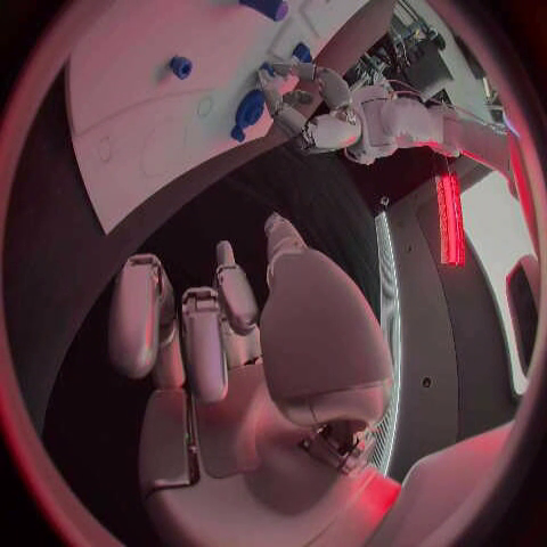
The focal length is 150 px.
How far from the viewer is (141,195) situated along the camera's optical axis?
0.144 metres

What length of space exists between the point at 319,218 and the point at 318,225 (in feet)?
0.218

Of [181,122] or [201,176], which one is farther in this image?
[201,176]

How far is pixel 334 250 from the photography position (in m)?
1.180

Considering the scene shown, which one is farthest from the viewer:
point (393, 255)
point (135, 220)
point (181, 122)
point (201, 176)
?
point (393, 255)

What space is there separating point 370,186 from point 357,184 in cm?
25.3

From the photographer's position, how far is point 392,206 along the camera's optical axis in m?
2.192

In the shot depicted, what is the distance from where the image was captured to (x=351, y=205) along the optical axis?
5.758ft

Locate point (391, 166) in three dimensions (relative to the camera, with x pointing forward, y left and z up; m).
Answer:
(1.810, -1.988, 1.382)

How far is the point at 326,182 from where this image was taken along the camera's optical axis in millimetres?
1432

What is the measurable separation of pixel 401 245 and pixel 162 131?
8.662ft

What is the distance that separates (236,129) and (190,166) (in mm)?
94

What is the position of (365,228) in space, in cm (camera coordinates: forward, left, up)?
(189.7, -135.5, 50.4)

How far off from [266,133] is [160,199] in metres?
0.319

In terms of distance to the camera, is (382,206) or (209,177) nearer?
(209,177)

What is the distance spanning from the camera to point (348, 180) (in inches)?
77.35

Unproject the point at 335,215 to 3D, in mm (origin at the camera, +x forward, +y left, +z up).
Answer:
(1364, -639, 439)

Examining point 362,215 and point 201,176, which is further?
point 362,215

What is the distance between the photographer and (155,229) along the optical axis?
0.235 metres

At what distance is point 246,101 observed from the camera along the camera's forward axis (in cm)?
17.7

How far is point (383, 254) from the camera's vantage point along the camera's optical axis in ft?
6.459

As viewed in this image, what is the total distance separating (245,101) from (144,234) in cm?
23.7

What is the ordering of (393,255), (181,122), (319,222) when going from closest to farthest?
(181,122)
(319,222)
(393,255)
